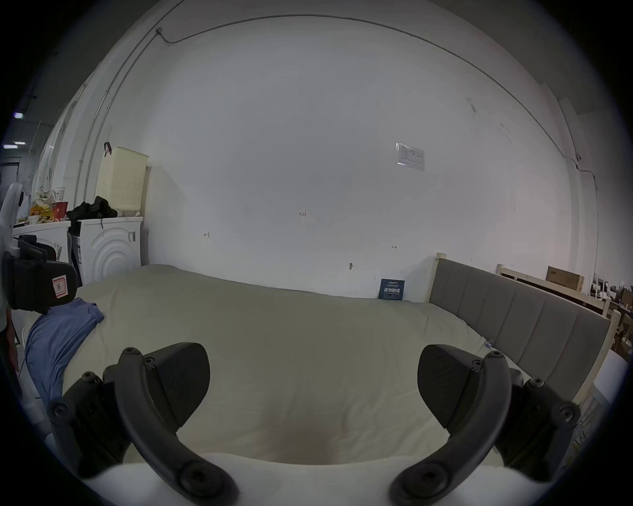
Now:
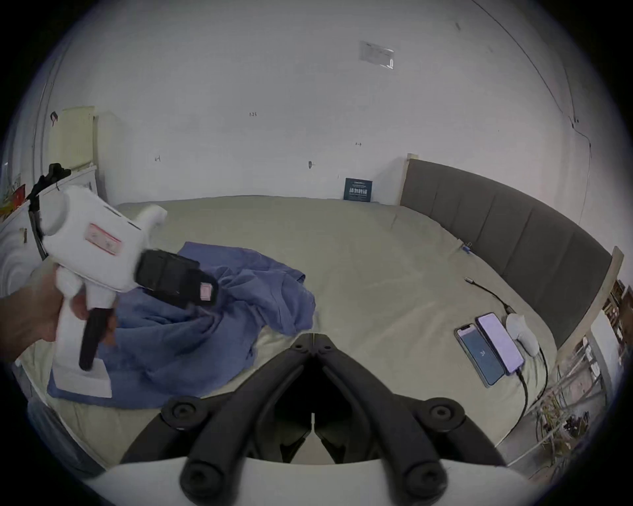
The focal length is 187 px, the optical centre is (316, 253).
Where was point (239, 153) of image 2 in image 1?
[287, 248]
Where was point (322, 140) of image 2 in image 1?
[363, 243]
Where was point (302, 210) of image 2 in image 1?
[346, 314]
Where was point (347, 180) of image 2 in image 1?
[383, 280]
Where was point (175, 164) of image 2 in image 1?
[224, 245]
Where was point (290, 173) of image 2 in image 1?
[332, 272]
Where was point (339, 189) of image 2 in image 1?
[375, 289]
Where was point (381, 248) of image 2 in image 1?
[418, 356]
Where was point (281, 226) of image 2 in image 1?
[332, 333]
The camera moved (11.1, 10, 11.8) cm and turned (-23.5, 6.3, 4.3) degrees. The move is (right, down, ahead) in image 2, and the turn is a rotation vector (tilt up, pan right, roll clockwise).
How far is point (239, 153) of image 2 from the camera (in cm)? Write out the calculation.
In image 1: (287, 248)
Lens distortion: too large to triangulate
Depth ≈ 89.5 cm
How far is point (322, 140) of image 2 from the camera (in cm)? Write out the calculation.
In image 1: (363, 243)
Lens distortion: too large to triangulate
Depth ≈ 92.8 cm
